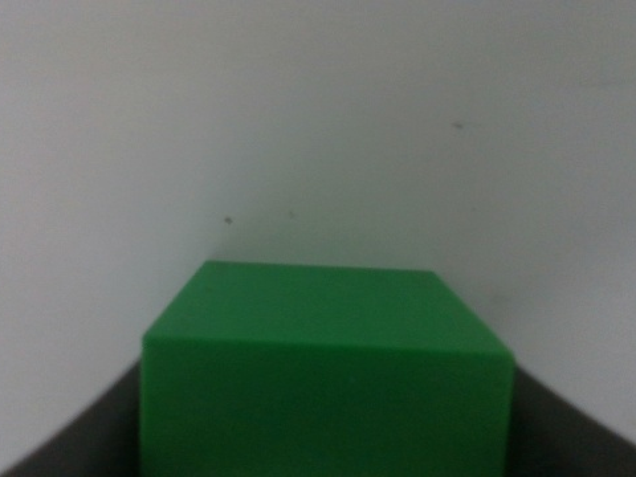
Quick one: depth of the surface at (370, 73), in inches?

Roughly 5.2 in from the viewpoint.

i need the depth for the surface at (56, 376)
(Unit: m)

0.139 m, roughly.

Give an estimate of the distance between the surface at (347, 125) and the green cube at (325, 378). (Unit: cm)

Looks like 6.5 cm.

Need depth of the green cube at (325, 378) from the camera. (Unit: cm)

The camera is 8.7 cm from the green cube at (325, 378).

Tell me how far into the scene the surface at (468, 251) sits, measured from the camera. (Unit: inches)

5.3 in.

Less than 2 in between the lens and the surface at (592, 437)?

No.

